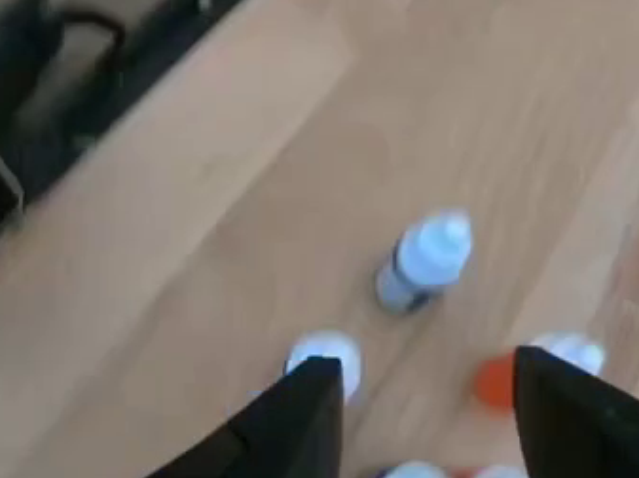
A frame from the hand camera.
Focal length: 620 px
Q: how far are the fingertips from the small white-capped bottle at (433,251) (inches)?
2 inches
